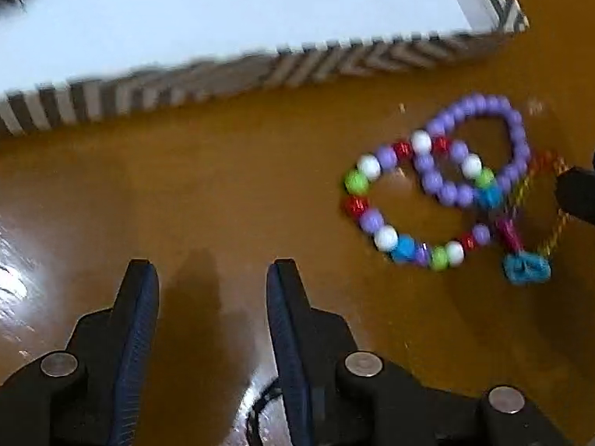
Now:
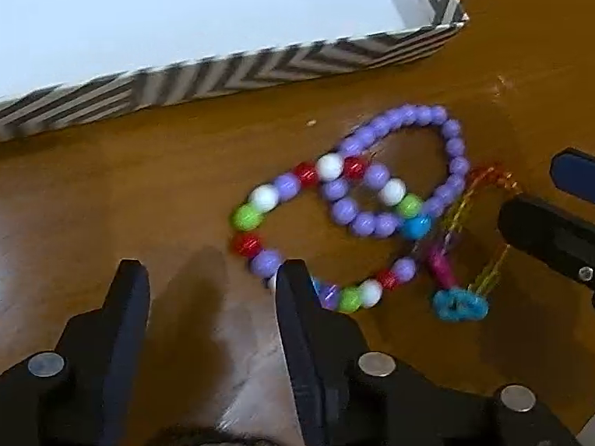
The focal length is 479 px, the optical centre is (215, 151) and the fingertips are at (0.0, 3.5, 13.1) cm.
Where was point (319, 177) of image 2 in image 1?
[413, 151]
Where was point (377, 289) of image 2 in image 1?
[459, 250]
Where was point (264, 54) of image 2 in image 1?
[364, 45]
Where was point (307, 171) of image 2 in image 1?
[403, 145]
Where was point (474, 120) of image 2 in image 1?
[531, 115]
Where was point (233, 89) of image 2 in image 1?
[336, 76]
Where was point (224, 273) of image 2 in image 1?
[326, 235]
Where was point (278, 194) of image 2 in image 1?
[380, 164]
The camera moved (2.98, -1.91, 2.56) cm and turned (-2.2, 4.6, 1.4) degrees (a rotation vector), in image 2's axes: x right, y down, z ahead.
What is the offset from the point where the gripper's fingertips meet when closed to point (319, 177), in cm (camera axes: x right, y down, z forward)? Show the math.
Match in image 1: (413, 151)
Lens distortion: too large to triangulate
Depth by eye ≈ 17.4 cm
Right of the camera = (x − centre x) × depth / focal length = (319 − 215) × 17.4 / 479 = 3.8 cm
Down from the camera = (y − centre y) × depth / focal length = (177 − 151) × 17.4 / 479 = 0.9 cm
Offset = (right, down, depth) − fingertips = (3.8, 0.9, 17.4) − (0.0, 3.5, 13.1) = (3.8, -2.6, 4.3) cm
Between the fingers? no
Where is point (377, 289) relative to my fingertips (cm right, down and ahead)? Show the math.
Match in image 1: (459, 250)
Lens distortion: large, but it mostly cancels out here
Corrected for the turn = (459, 250) rotated by (2.2, -4.6, -1.4) degrees = (413, 222)
Shift in y = 222 − 289 = -67 px
Pixels from centre = 222 − 151 = 71 px
Depth = (focal length × move down − pixels from centre × move ahead) / shift = (479 × (-1.91) − 71 × 2.56) / (-67) = (-914.89 − 181.76) / (-67) = -1096.65 / (-67) = 16.4 cm
Right of the camera ≈ 6.0 cm
Down from the camera ≈ 5.1 cm
Offset = (right, down, depth) − fingertips = (6.0, 5.1, 16.4) − (0.0, 3.5, 13.1) = (6.0, 1.6, 3.3) cm
Between the fingers? no
